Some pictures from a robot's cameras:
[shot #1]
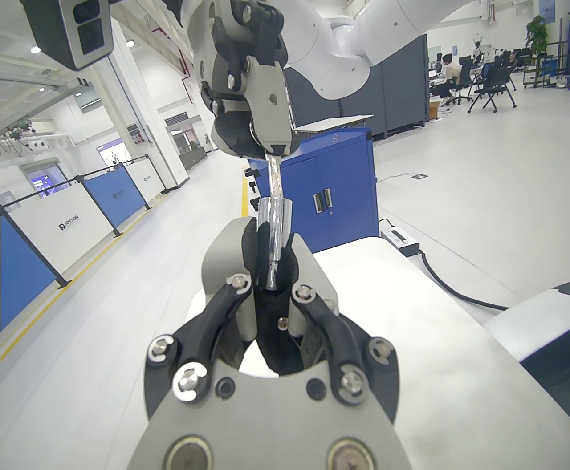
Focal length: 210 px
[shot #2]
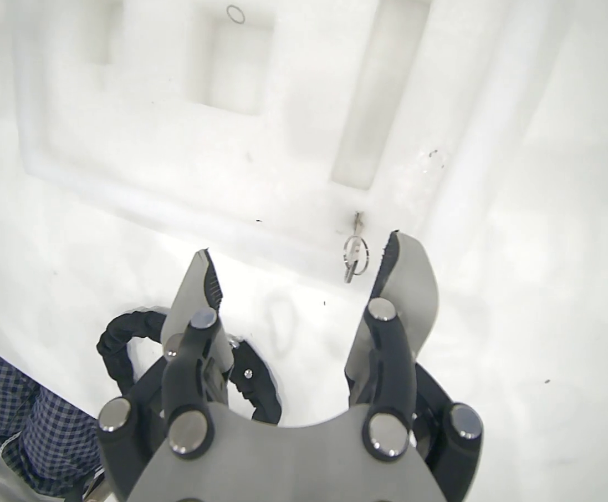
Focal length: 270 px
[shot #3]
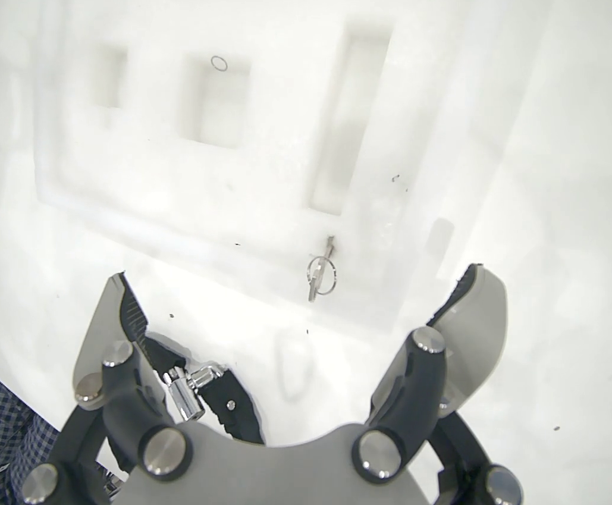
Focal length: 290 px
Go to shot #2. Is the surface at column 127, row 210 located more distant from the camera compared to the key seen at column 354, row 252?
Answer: Yes
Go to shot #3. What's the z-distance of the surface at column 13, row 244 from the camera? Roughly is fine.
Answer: 1ft
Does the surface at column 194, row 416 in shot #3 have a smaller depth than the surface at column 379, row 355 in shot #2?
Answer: No
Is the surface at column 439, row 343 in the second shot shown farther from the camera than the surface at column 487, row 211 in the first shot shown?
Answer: No
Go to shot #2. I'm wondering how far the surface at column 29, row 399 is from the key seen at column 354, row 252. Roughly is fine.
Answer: 3ft
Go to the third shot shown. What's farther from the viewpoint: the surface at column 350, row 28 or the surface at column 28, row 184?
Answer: The surface at column 28, row 184
